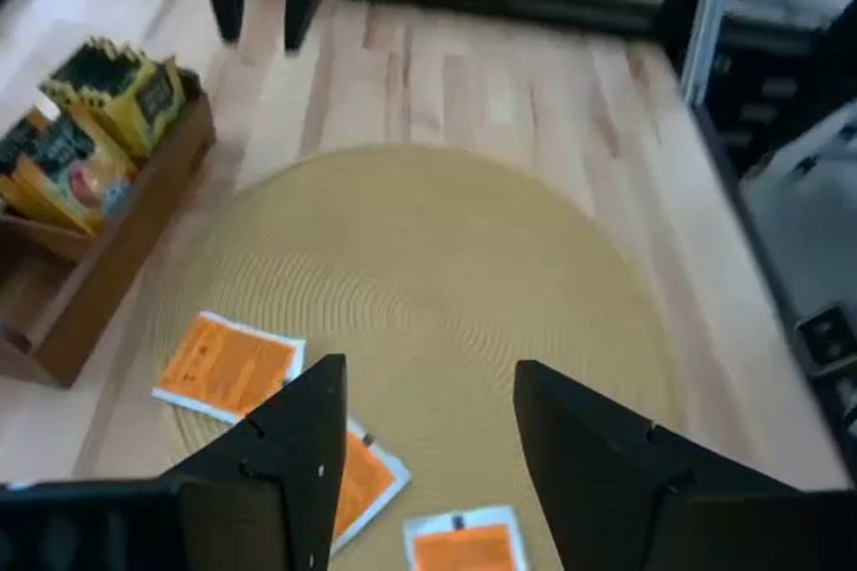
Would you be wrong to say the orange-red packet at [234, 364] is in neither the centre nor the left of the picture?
Yes

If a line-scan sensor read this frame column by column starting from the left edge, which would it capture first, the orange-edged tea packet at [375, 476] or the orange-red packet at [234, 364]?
The orange-red packet

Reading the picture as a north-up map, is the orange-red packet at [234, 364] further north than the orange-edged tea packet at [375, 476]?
Yes

